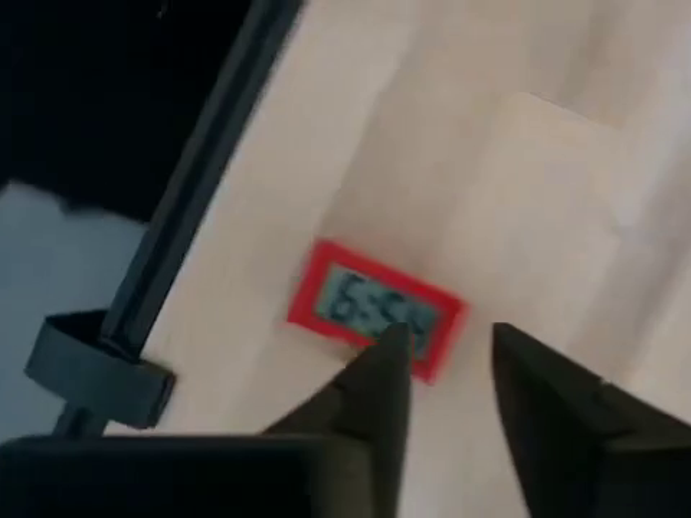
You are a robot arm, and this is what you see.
Given the gripper's current pointing direction, how far ahead of the fingertips is the red rectangle seen at (375, 312)?
5.7 cm
For alignment with the red rectangle seen at (375, 312), is a rightward move of the end effector required? Reply YES or NO.
NO
